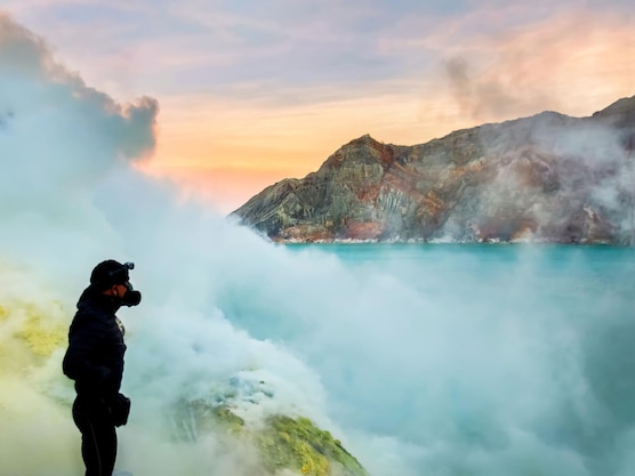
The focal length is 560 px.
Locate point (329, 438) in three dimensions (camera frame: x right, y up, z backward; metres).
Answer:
(0.27, -4.56, -12.74)

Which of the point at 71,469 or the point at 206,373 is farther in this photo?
the point at 206,373

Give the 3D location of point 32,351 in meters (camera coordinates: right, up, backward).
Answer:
(-5.89, -2.33, -11.42)

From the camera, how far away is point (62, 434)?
31.0 ft

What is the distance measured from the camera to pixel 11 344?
11316 mm

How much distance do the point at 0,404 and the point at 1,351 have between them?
5.36 feet

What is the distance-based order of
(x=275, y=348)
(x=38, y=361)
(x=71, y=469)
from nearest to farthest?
(x=71, y=469) → (x=38, y=361) → (x=275, y=348)

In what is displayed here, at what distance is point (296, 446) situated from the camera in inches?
444

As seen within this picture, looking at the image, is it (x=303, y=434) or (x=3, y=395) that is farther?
(x=303, y=434)

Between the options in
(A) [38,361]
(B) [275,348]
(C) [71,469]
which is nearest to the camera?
(C) [71,469]

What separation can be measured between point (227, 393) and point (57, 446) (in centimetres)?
388

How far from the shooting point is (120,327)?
5.59m

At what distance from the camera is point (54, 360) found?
1134 centimetres

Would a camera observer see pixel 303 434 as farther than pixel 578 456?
No

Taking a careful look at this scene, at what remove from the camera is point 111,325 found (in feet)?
17.2

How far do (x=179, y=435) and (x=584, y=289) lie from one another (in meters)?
78.0

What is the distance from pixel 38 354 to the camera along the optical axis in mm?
11393

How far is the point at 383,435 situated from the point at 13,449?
14.3 m

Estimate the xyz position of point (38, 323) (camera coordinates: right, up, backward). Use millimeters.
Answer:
(-6145, -1882, -12163)

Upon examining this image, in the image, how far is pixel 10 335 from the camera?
11492 mm

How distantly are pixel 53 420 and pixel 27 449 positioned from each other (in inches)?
29.7

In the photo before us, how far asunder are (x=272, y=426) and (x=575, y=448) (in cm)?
1751

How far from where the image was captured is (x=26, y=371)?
1089cm
